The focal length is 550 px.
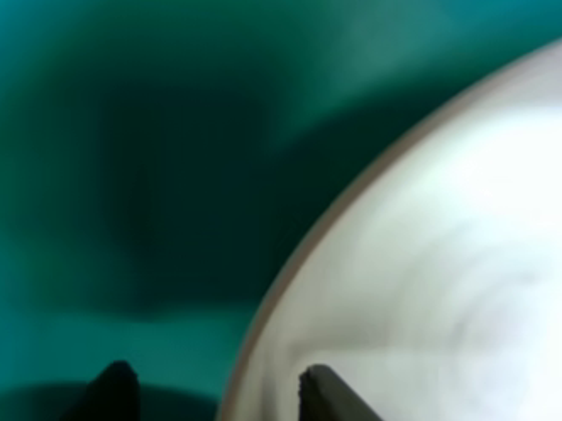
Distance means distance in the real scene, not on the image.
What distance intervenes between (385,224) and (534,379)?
0.04 m

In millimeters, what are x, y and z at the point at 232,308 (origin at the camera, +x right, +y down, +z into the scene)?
(-10, 20, 112)

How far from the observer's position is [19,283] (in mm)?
109

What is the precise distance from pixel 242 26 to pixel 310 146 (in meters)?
0.03

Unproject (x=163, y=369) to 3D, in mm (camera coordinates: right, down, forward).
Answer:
(-25, 33, 115)

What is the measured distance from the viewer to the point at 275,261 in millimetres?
111

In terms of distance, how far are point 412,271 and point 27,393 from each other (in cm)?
8.4

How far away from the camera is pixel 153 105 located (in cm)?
10.3

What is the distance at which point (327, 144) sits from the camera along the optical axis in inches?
4.18

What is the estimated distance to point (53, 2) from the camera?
97 mm

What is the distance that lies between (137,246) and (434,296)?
0.06 metres

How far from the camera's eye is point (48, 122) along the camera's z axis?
102 millimetres

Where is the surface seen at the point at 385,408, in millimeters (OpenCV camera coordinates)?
(20, 39, 112)

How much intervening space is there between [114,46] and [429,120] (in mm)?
61

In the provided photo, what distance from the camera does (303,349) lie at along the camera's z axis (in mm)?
108

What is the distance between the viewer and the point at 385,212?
0.10m

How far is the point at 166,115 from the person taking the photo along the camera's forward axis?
0.10 meters
